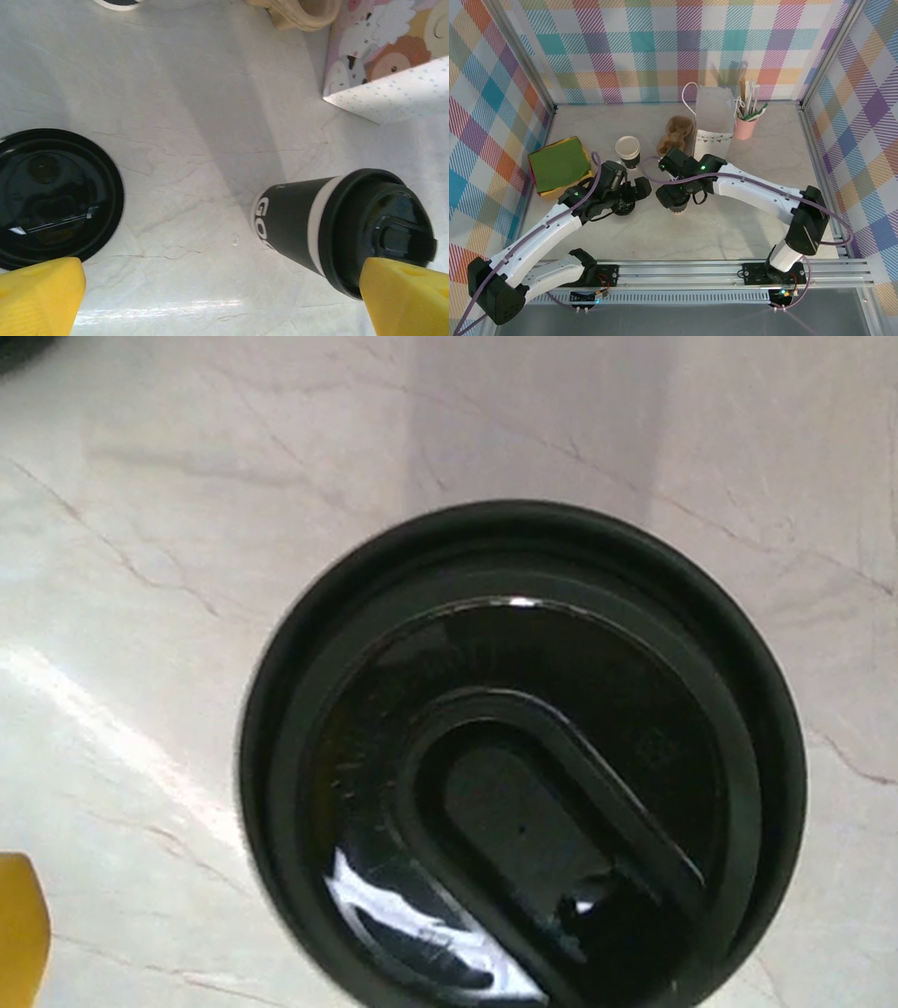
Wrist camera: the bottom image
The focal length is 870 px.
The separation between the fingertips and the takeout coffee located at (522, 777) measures 1.3 in.
